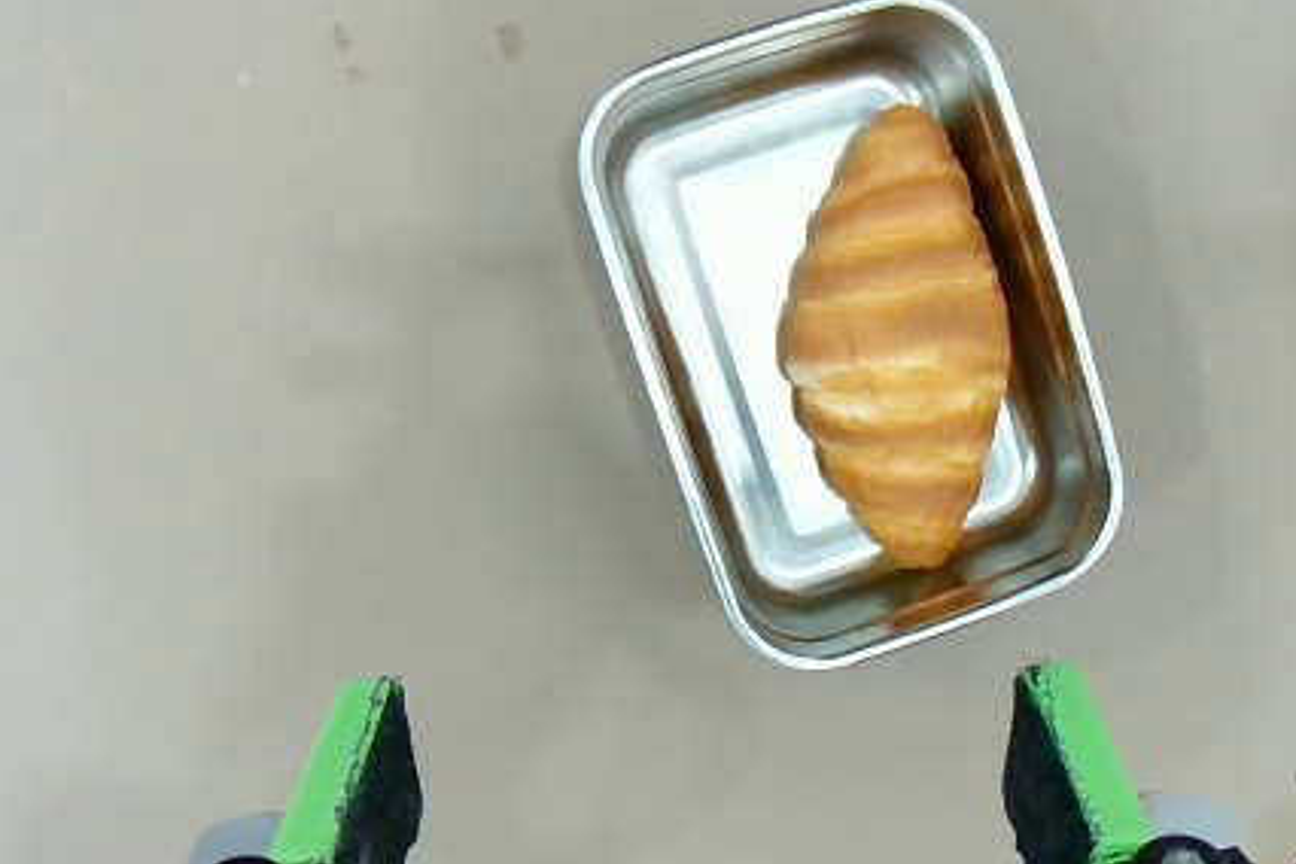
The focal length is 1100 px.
in camera coordinates (x right, y down, z forward), what is the position of the bread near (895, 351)? use centimetres.
6.5, -1.3, 32.1

